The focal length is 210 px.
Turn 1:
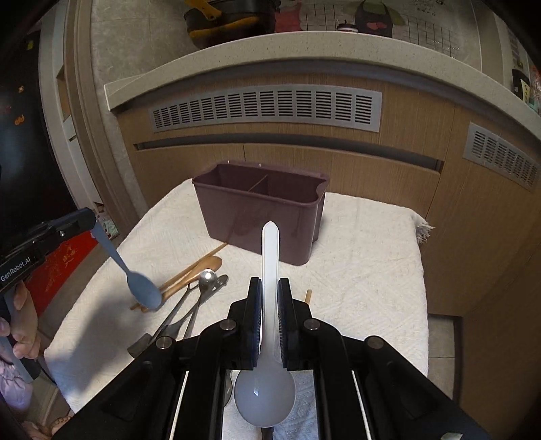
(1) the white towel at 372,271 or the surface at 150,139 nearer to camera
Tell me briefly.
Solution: The white towel at 372,271, it seems.
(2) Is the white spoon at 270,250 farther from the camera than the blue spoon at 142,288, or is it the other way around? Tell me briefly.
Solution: Probably the blue spoon.
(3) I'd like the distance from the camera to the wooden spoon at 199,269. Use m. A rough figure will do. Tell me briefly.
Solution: 0.29 m, roughly.
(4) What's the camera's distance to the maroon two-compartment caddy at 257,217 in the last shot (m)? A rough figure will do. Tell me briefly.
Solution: About 0.27 m from the camera.
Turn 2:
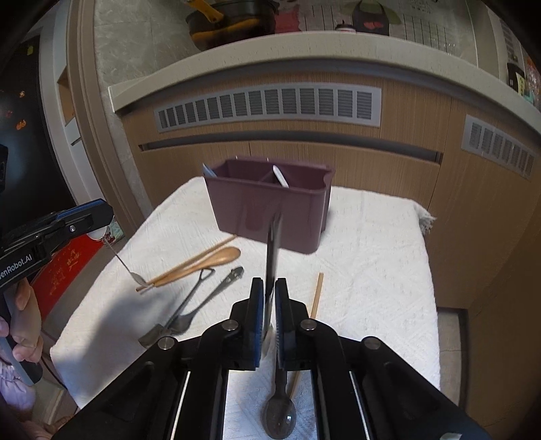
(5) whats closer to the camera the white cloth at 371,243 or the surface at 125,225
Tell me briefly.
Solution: The white cloth at 371,243 is closest.
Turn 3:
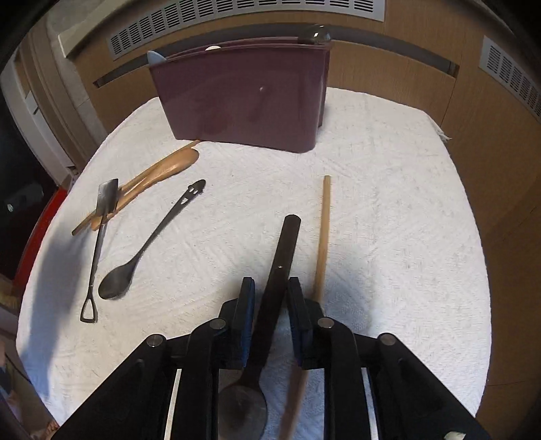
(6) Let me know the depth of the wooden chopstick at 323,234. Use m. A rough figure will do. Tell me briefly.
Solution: Somewhere near 0.14 m.
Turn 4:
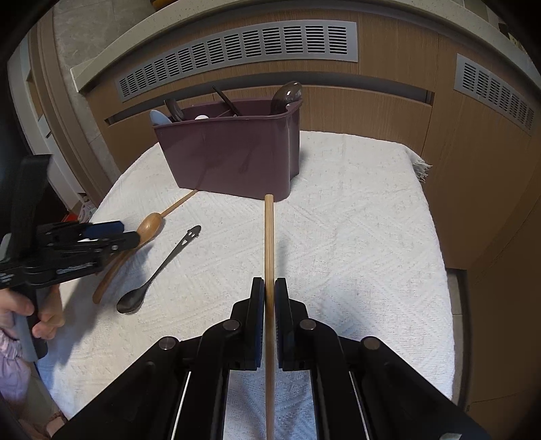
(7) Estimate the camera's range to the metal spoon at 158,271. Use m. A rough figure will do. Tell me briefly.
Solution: The camera is 0.20 m from the metal spoon at 158,271.
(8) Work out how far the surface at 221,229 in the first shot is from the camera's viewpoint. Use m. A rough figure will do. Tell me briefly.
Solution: Depth: 0.32 m.
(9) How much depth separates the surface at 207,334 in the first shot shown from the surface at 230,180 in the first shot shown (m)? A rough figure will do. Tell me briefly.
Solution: My estimate is 0.28 m.
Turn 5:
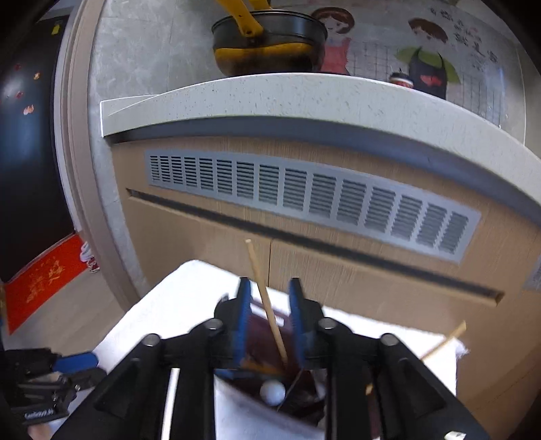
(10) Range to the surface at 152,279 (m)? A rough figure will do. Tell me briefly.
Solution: Around 0.64 m.
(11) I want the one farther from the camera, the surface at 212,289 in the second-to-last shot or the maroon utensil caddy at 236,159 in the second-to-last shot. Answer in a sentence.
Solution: The maroon utensil caddy at 236,159 in the second-to-last shot is further.
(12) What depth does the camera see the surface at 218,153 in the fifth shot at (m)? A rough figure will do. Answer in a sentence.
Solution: The surface at 218,153 in the fifth shot sits about 0.30 m away.
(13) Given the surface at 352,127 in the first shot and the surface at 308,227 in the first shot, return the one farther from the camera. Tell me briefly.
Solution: I think the surface at 352,127 in the first shot.
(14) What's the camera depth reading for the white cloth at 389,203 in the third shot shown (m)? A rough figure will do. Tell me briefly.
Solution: Maybe 0.15 m.
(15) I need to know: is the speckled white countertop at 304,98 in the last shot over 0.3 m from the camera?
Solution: No
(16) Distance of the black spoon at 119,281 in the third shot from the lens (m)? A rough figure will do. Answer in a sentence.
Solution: The black spoon at 119,281 in the third shot sits about 0.13 m away.
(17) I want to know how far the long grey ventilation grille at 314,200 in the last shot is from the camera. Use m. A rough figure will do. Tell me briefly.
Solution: 0.26 m.
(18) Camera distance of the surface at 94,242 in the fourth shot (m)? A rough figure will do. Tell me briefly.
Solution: Around 0.14 m.
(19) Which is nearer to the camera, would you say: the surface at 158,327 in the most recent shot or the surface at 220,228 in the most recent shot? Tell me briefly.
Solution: the surface at 158,327 in the most recent shot
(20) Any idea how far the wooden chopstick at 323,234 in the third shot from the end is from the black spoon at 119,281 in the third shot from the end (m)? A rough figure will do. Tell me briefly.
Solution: Roughly 0.16 m.
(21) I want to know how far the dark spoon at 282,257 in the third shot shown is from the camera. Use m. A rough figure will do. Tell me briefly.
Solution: Its depth is about 0.13 m.
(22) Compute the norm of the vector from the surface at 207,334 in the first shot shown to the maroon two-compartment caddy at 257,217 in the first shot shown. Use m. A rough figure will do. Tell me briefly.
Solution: Roughly 0.21 m in a straight line.
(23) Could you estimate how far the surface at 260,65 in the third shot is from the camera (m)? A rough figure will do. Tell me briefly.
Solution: I'd estimate 0.13 m.
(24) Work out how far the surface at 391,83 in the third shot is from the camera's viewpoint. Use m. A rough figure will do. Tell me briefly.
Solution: I'd estimate 0.25 m.
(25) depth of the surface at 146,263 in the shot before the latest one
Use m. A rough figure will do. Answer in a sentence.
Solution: The camera is 0.21 m from the surface at 146,263 in the shot before the latest one.
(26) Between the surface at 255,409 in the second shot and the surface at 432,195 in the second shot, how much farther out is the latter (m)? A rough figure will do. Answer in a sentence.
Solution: The surface at 432,195 in the second shot is farther by 0.21 m.
